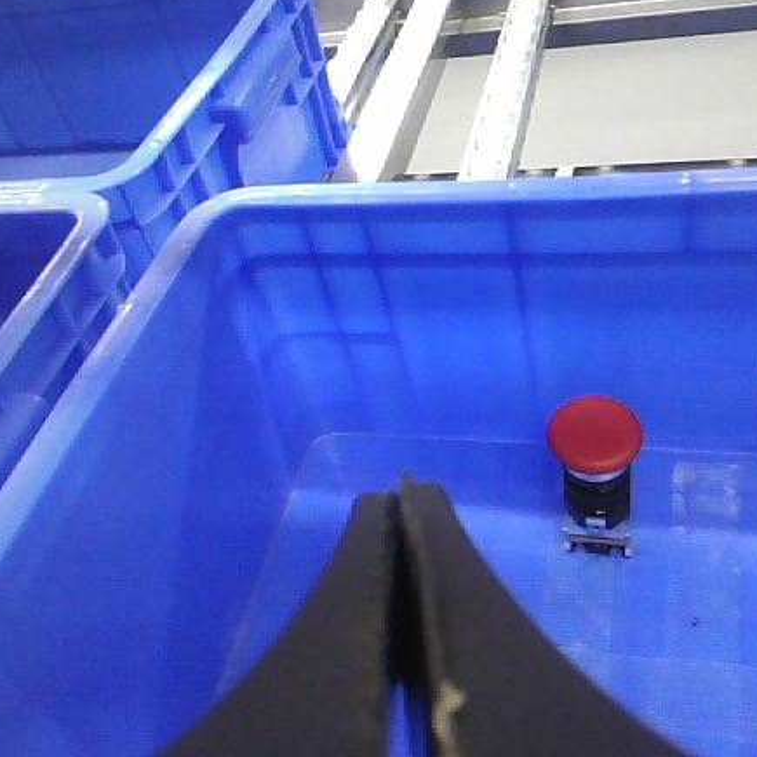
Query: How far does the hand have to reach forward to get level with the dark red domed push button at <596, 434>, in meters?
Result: roughly 0.220 meters
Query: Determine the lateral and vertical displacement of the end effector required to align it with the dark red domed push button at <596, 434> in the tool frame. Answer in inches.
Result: right 3.3 inches / down 3.9 inches
